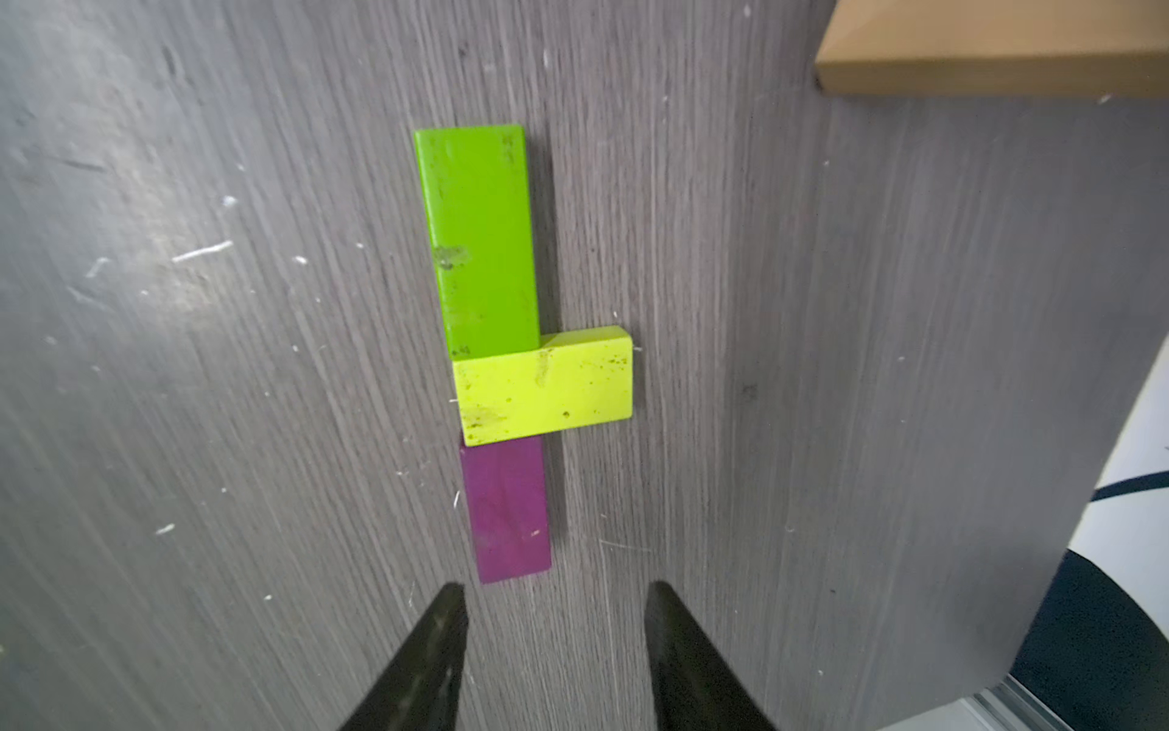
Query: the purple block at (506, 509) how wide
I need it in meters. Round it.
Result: 0.03 m
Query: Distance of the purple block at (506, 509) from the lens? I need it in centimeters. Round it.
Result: 15 cm
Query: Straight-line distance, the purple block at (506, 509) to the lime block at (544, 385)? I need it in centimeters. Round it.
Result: 5 cm
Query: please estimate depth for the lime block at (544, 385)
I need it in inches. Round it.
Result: 5 in
